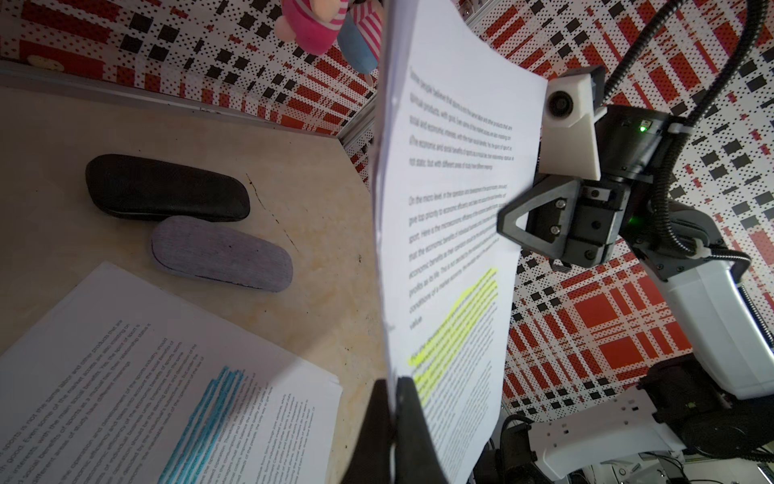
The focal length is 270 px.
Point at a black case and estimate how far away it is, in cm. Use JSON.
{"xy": [141, 188], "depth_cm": 28.2}
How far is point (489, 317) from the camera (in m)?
0.202
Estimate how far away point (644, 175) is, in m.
0.252
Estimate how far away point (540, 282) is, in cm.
71.2
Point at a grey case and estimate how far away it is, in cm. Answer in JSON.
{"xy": [200, 249], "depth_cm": 29.6}
